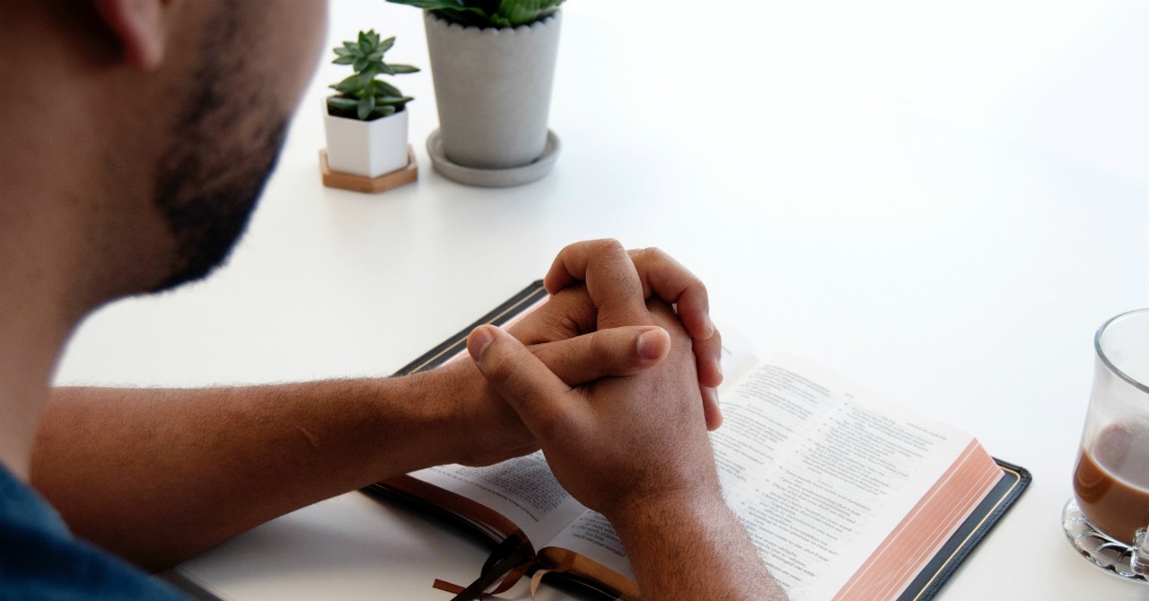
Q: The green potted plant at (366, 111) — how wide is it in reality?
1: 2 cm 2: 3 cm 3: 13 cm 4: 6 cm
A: 4
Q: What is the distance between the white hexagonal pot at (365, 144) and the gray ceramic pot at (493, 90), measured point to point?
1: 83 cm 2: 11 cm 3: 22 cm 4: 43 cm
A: 2
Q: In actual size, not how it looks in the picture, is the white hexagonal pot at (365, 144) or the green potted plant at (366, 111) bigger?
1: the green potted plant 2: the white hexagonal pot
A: 1
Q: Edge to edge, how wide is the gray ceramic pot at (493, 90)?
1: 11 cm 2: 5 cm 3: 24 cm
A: 1
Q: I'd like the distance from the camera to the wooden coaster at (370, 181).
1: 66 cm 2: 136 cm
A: 2
